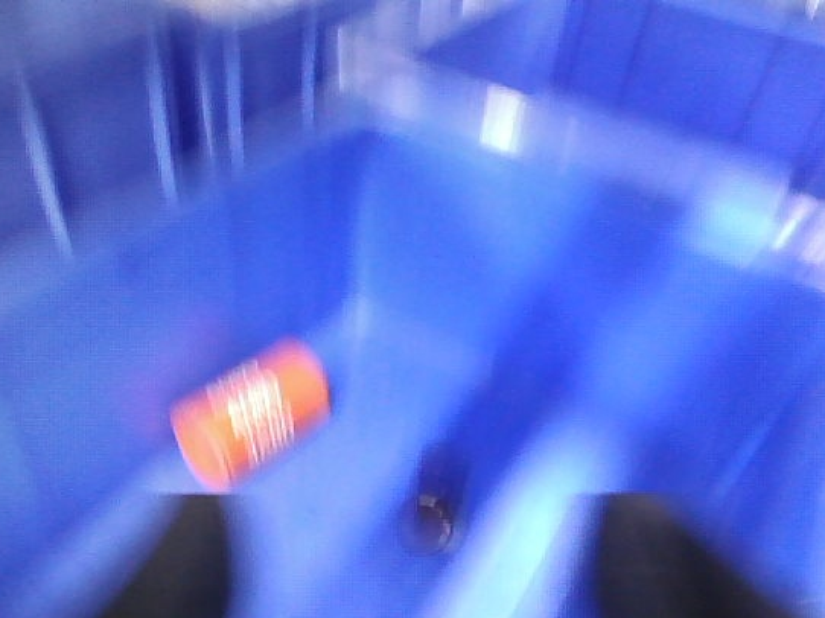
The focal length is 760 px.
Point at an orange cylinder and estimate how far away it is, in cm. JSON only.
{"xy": [250, 414], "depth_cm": 39.8}
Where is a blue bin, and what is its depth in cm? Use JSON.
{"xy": [643, 349], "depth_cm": 46.5}
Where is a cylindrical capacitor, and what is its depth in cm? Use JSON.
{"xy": [430, 518], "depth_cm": 42.1}
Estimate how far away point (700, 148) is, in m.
0.799
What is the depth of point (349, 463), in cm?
44.4
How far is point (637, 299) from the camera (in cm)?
44.9
